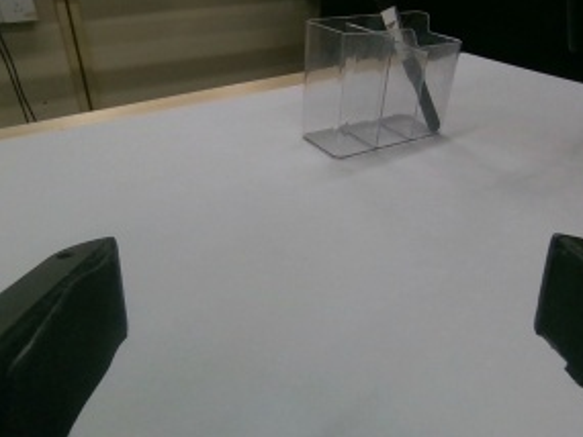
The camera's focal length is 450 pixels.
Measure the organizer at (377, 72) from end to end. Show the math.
Physical span ≈ 13.1 cm
Opposite edges: (305, 84), (451, 84)
Span in the image = 451 - 305 = 146 px
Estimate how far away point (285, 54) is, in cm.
179.3
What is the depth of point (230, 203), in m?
0.31
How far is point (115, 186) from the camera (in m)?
0.33
